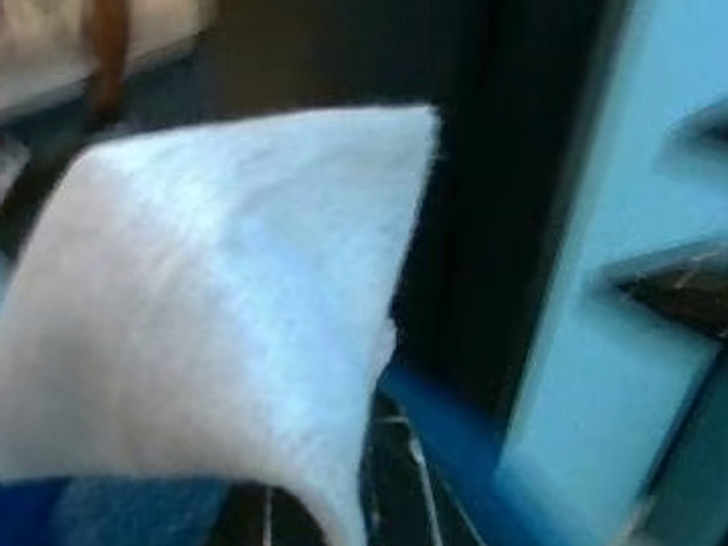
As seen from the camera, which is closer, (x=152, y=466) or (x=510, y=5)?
(x=152, y=466)

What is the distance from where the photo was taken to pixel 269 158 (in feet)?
0.255

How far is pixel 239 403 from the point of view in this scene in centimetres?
6.8

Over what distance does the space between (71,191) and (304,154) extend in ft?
0.078

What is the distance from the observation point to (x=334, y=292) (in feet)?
0.248

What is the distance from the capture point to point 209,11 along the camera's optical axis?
15.30 inches

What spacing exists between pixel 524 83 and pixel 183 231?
261 mm

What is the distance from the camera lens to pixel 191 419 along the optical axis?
0.228 feet

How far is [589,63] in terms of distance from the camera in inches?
11.87

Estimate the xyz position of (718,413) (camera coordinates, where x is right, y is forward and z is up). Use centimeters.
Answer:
(35.6, 87.6, -14.3)

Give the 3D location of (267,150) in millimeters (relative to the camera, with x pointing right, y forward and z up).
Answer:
(-9, 79, 12)

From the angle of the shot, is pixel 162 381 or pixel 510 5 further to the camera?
pixel 510 5

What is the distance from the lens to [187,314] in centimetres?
7.0

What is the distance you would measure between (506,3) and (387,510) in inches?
10.20

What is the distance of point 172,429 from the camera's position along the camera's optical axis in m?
0.071

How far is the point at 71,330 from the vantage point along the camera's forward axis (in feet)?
0.255

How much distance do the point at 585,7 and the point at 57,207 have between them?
0.816 feet

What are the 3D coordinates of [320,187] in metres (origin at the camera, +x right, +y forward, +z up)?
(-0.004, 0.078, 0.008)

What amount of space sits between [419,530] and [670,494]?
95.1cm
